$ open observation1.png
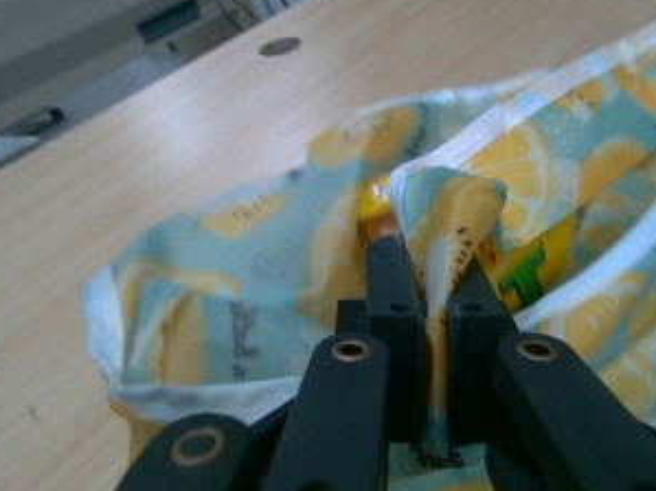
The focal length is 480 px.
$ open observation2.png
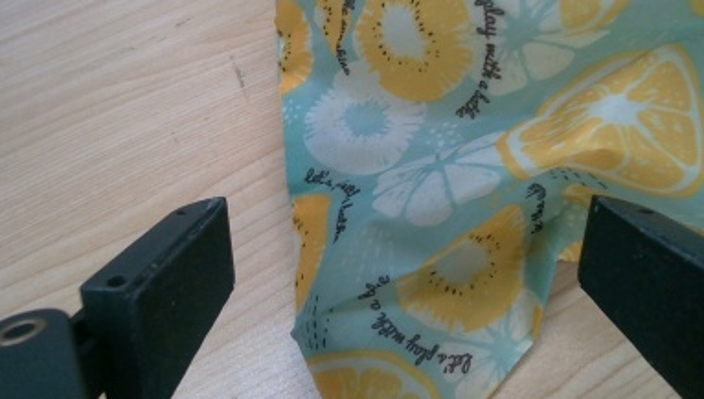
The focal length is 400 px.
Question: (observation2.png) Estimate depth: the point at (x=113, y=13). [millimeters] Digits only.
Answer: 279

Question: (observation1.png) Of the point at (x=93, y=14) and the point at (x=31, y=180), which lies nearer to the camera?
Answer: point at (x=31, y=180)

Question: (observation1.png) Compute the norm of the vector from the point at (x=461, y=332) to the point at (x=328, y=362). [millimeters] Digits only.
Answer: 23

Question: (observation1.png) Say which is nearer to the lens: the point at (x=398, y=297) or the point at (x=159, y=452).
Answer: point at (x=159, y=452)

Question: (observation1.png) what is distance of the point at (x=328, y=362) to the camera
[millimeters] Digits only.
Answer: 69

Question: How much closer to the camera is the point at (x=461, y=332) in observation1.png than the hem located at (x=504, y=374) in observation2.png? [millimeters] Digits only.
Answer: 48

